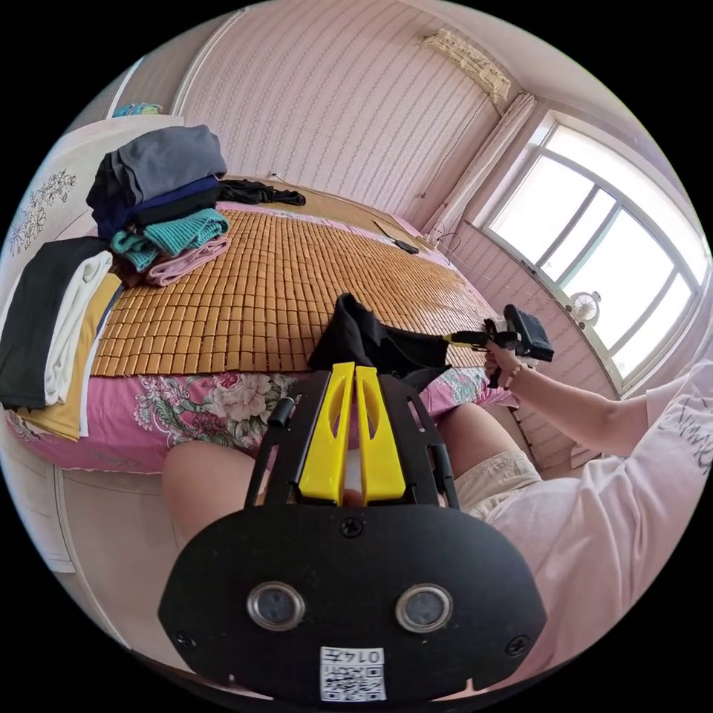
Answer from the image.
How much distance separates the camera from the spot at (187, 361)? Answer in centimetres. About 29.6 cm.
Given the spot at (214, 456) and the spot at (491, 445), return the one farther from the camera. The spot at (491, 445).
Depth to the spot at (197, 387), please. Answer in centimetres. Depth: 28.3 cm.
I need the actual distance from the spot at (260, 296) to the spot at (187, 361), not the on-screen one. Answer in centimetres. About 23.0 cm apart.
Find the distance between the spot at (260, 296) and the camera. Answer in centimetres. 45.1 cm from the camera.
